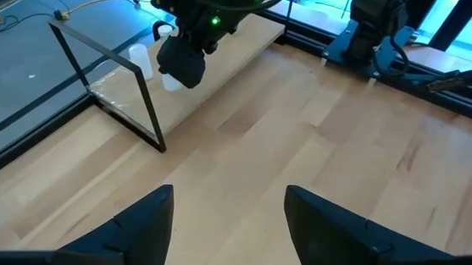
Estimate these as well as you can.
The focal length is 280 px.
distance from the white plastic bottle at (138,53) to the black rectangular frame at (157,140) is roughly 16.5 cm
